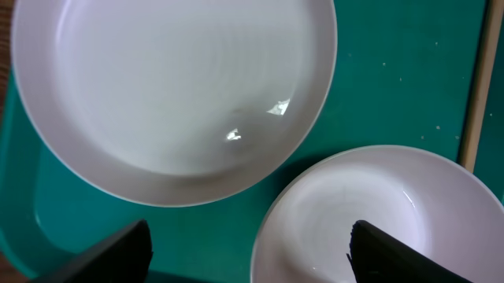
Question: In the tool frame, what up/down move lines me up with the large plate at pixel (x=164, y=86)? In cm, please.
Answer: The gripper's vertical error to the large plate at pixel (x=164, y=86), expressed in its own frame, is 3.3 cm up.

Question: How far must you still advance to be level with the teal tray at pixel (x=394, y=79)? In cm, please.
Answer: Around 9.2 cm to go.

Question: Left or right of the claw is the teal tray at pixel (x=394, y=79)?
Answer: Confirmed: right.

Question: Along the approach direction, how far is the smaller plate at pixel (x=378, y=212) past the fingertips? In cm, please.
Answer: I'd say 5.8 cm.

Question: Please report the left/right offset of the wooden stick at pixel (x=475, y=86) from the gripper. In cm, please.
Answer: Should be 14.4 cm to the right.

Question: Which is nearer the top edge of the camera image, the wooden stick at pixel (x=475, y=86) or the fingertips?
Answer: The wooden stick at pixel (x=475, y=86) is closer to the top edge than the fingertips.

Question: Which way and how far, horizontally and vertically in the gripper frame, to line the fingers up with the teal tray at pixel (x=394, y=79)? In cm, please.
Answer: The in-plane displacement from the gripper axis to the teal tray at pixel (x=394, y=79) amounts to 9.1 cm to the right and 4.0 cm up.

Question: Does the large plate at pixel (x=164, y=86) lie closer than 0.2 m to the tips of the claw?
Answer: Yes.

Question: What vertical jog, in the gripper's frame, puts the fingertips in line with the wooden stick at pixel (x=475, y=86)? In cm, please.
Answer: In the gripper's frame, the vertical correction needed to align with the wooden stick at pixel (x=475, y=86) is 3.5 cm up.

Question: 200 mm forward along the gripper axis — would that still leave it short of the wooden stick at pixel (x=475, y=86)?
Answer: No.

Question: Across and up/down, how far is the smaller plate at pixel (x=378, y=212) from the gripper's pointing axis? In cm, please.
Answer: It's 8.2 cm to the right and 3.9 cm down.

